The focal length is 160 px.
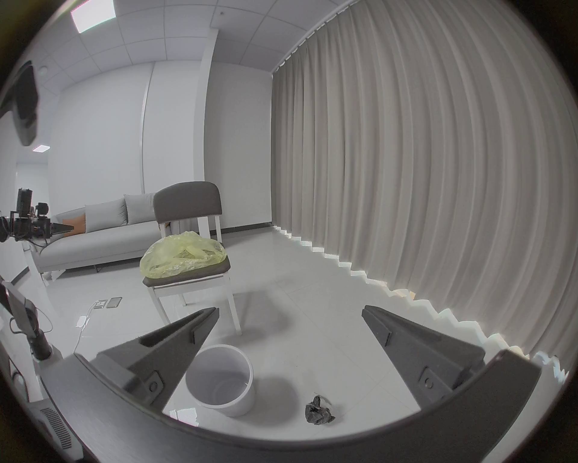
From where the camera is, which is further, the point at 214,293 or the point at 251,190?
the point at 251,190

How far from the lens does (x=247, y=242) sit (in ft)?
7.032

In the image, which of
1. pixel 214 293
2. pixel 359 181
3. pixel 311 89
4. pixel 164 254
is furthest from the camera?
pixel 311 89

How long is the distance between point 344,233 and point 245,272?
983 mm

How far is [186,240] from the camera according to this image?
0.633 m

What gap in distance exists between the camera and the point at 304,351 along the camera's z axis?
25.51 inches

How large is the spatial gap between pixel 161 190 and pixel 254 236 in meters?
1.720

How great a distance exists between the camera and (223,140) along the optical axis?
208.7 cm

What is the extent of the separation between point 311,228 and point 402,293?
1.231 m

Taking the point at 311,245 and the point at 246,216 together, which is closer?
the point at 311,245

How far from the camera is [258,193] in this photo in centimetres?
258.7

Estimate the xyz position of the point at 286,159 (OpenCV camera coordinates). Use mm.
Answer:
(-20, -1039, 2145)

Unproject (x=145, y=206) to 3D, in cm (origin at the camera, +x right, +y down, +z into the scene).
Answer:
(-182.7, -32.9, 156.5)

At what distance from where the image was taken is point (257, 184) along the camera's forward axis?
2541 millimetres

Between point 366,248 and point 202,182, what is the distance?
1.325 meters

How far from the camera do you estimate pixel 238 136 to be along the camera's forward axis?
2.182m

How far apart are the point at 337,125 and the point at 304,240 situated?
1388 mm

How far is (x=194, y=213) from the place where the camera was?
0.804m

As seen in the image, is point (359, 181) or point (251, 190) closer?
point (359, 181)

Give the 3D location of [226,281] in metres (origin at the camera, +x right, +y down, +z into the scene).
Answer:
(-0.268, 0.218, 0.639)

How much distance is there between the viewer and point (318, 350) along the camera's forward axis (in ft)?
2.130

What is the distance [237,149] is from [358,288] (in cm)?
247.0

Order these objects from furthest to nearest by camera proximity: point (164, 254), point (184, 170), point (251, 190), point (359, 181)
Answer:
point (251, 190) > point (184, 170) > point (359, 181) > point (164, 254)
